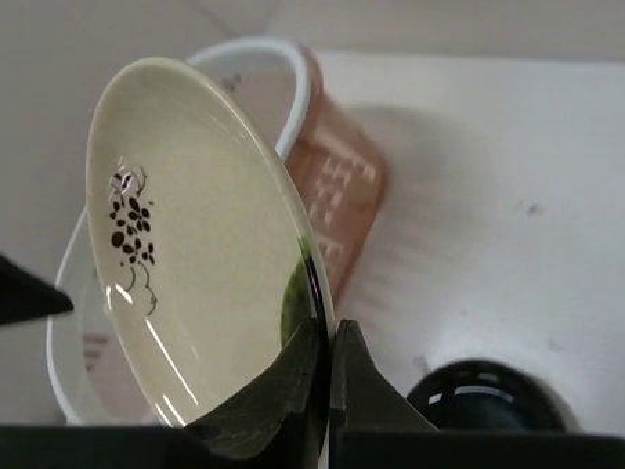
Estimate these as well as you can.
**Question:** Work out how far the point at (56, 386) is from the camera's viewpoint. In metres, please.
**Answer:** It's roughly 0.560 m from the lens.

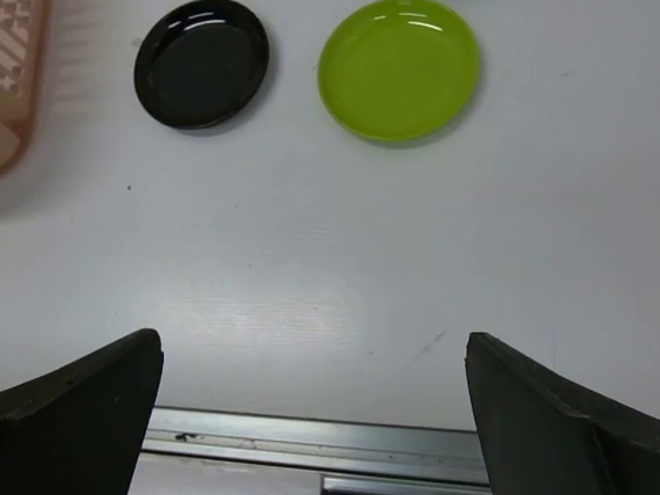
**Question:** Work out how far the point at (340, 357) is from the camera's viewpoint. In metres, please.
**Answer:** It's roughly 0.470 m from the lens.

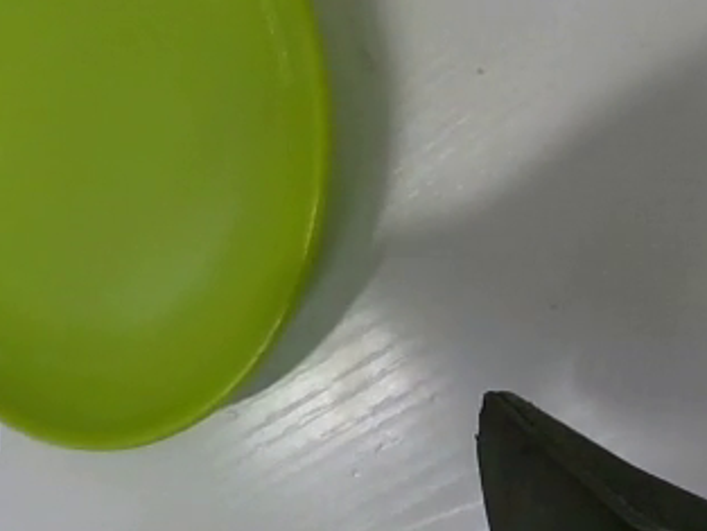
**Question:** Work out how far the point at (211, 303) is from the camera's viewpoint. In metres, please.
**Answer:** It's roughly 0.200 m from the lens.

